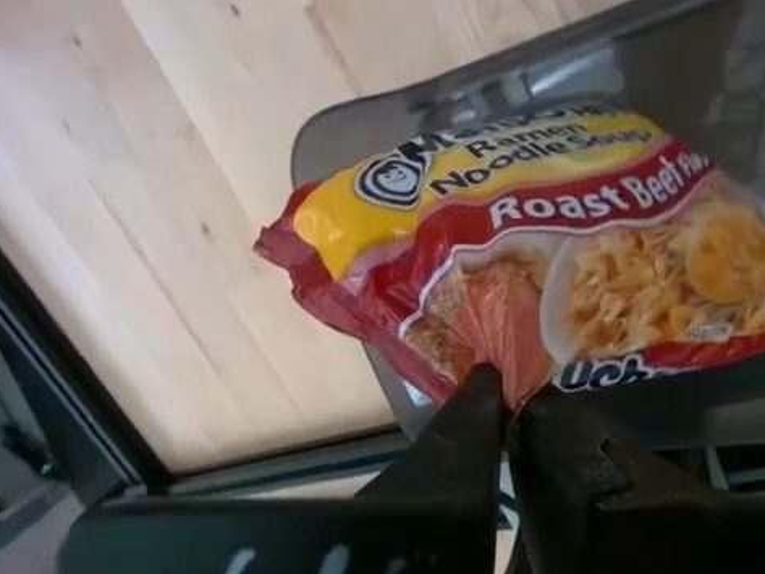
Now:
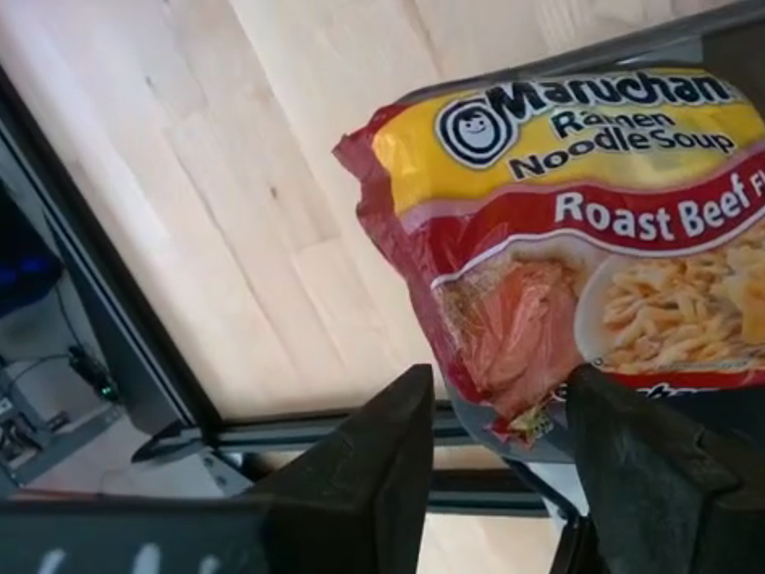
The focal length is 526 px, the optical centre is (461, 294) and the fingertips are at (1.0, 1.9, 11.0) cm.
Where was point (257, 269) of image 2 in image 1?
[194, 309]
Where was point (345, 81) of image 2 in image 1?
[264, 108]
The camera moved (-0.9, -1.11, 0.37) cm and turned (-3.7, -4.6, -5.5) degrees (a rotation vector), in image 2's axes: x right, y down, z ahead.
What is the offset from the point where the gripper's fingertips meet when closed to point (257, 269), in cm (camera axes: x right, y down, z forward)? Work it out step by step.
Match in image 1: (194, 309)
Lens distortion: small
With the camera's turn undone = (194, 309) rotated by (3.7, 4.6, 5.5) degrees = (246, 252)
Parallax in y = 252 − 269 = -17 px
Pixels from centre = 252 − 294 = -42 px
Depth = (focal length × move down − pixels from centre × move ahead) ÷ parallax = (526 × (-1.11) − (-42) × 0.37) ÷ (-17) = (-583.86 − (-15.54)) ÷ (-17) = -568.32 ÷ (-17) = 33.4 cm
Right of the camera = (x − centre x) × depth ÷ focal length = (257 − 461) × 33.4 ÷ 526 = -13.0 cm
Down from the camera = (y − centre y) × depth ÷ focal length = (269 − 294) × 33.4 ÷ 526 = -1.6 cm
From the fingertips = (right, down, depth) − fingertips = (-13.0, -1.6, 33.4) − (1.0, 1.9, 11.0) = (-14.0, -3.5, 22.4) cm
Would closing now pinch that exact spot? no
